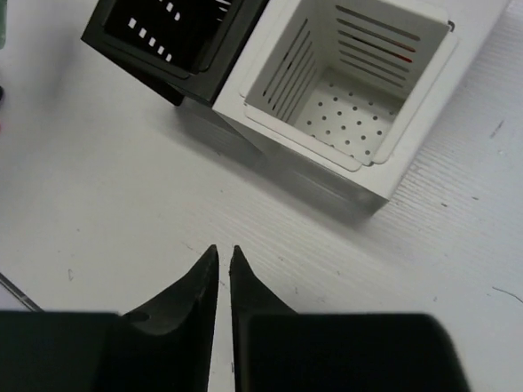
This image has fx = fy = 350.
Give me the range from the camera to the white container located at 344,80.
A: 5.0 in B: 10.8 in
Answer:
B
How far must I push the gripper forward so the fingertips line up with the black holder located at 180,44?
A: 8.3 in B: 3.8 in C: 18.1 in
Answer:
A
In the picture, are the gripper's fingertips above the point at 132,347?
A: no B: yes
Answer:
B
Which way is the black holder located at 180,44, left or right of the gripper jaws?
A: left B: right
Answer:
A
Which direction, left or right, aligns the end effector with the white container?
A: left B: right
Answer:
B
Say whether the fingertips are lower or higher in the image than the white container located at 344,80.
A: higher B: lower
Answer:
B
